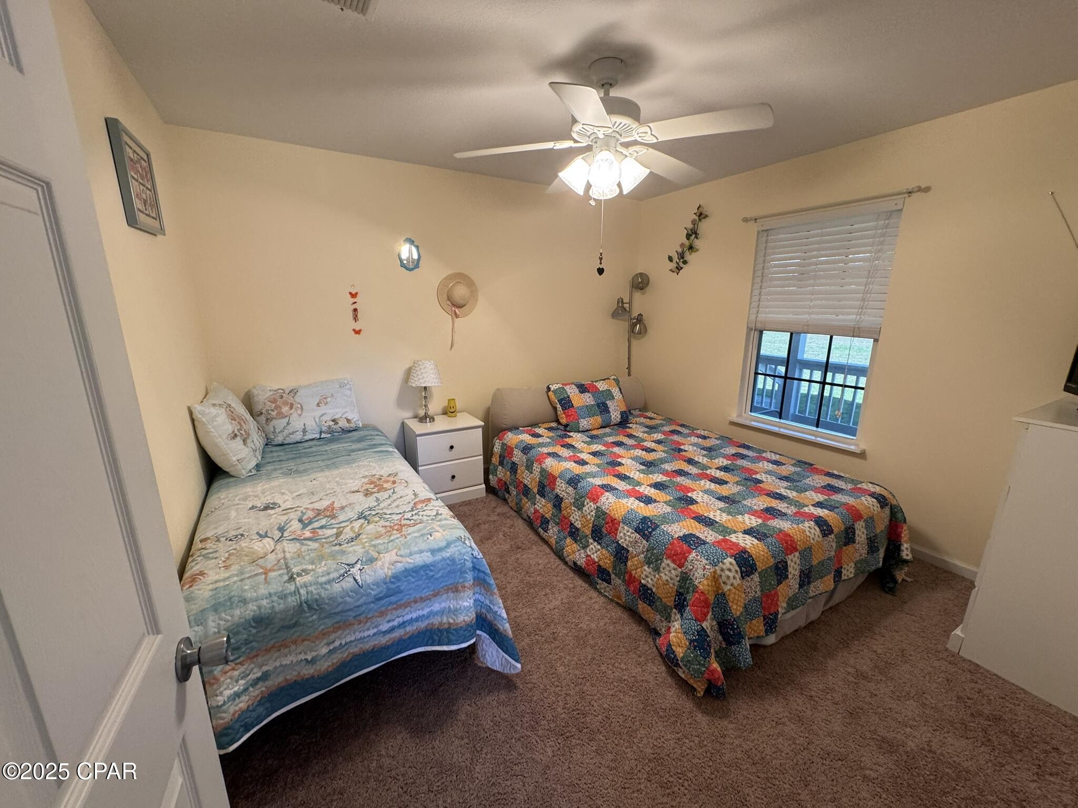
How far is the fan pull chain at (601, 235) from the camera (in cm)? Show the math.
Opposite edges: (600, 200), (600, 276)
Real span ≈ 34.5 cm
Span in the image = 276 - 200 = 76 px
Focal length ≈ 440 px
Distance from the camera = focal length × real span / span in the image = 440 × 34.5 / 76 = 199.7 cm
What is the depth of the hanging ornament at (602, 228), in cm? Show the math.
Opposite edges: (600, 199), (600, 276)
Real span ≈ 34.4 cm
Span in the image = 276 - 199 = 77 px
Distance from the camera = focal length × real span / span in the image = 440 × 34.4 / 77 = 196.6 cm
